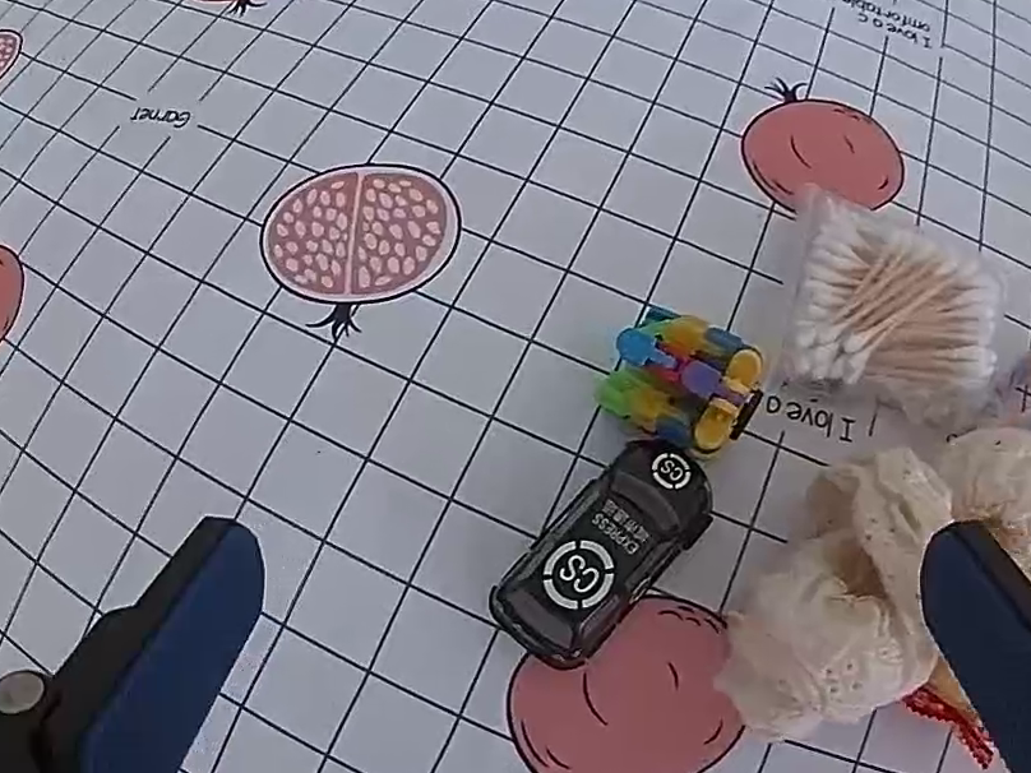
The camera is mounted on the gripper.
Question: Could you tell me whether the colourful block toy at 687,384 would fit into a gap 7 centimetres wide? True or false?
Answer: True

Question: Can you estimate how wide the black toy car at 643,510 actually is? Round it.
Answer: 3 centimetres

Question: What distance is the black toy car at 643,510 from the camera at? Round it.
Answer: 21 centimetres

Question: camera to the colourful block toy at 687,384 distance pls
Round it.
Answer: 22 centimetres

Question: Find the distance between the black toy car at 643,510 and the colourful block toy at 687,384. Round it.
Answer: 4 centimetres

